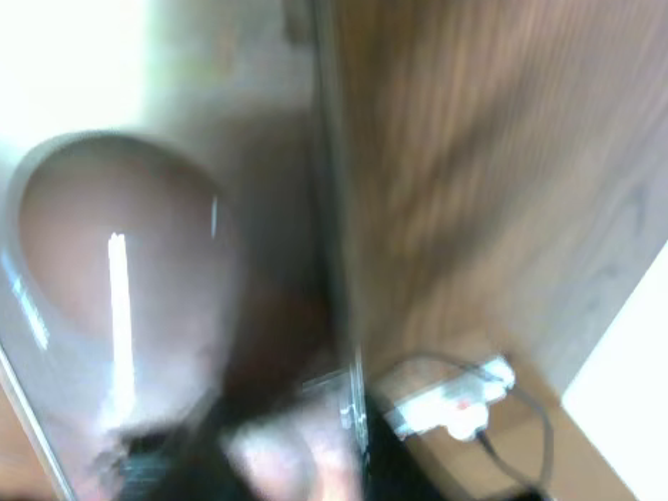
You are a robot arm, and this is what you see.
please estimate depth for the spot at pixel <337, 200> 11.3 inches
Work out how far the spot at pixel <591, 106> is from the camera's viewpoint. 12.8 inches
What's the range from the camera to the spot at pixel <605, 264>? 21.6 inches
Is the spot at pixel <520, 464> at a shallower depth than the spot at pixel <604, 100>? nope
Checking: how far is the spot at pixel <545, 377> from my camera right now? 32.6 inches
need distance the spot at pixel <604, 100> to the spot at pixel <605, 331> 22.0 inches
Now find how far the spot at pixel <591, 106> is from the spot at pixel <545, 377>. 24.8 inches
